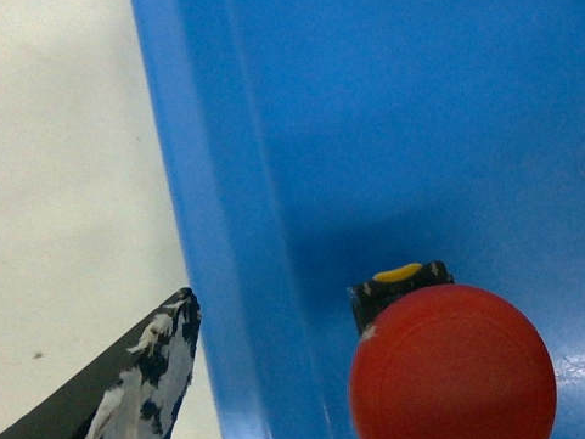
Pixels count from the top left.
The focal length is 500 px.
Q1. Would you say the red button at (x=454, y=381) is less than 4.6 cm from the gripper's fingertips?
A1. yes

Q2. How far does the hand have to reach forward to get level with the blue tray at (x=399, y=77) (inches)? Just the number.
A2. 3.5

